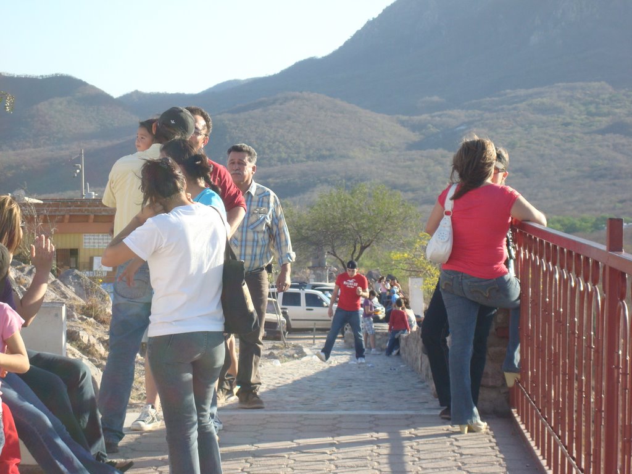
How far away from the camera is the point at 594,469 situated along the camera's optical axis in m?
3.24

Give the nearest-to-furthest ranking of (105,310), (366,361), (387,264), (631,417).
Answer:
(631,417) < (105,310) < (366,361) < (387,264)

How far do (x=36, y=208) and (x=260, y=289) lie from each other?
29.1 metres

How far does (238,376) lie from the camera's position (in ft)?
19.3

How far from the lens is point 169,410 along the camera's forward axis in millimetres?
3545

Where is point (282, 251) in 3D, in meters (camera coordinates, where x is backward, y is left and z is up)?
(-6.18, 0.24, -0.11)

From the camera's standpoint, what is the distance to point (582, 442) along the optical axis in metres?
3.58

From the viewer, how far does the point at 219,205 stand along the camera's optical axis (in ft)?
13.3

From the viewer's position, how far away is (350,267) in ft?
44.9

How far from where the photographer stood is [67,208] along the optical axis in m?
35.5

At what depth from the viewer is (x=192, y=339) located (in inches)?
139

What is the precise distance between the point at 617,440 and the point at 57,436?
7.47ft

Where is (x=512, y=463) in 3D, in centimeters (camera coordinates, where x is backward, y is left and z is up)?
(-437, -101, -117)

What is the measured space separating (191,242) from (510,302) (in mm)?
2106

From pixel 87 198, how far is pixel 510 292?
40.1 m

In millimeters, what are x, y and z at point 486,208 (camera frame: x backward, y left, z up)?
(-4809, -967, 160)

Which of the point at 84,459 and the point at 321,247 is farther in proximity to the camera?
the point at 321,247

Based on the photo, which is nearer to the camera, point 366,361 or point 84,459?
point 84,459

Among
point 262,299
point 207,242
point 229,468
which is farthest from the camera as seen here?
point 262,299

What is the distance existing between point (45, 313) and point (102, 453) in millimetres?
950

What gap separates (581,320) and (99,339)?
20.7 ft

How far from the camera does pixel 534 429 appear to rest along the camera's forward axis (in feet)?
14.6

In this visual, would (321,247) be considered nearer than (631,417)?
No
